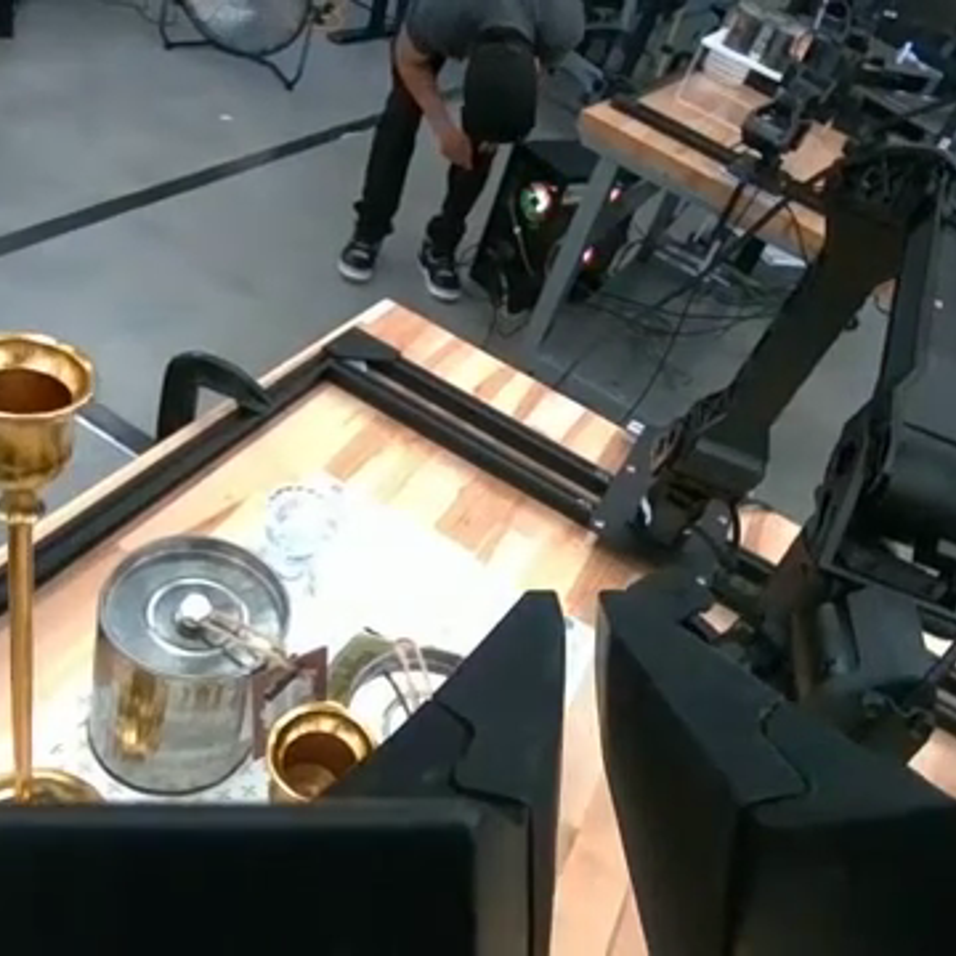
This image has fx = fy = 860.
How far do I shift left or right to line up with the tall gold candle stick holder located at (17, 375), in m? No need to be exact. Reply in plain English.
With respect to the gripper tips, the lateral displacement of the tall gold candle stick holder located at (17, 375) is 0.13 m left.
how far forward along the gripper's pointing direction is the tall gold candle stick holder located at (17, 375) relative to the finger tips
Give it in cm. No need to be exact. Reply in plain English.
Ignoring sideways offset, the tall gold candle stick holder located at (17, 375) is ahead of the fingertips along the approach axis by 11 cm.
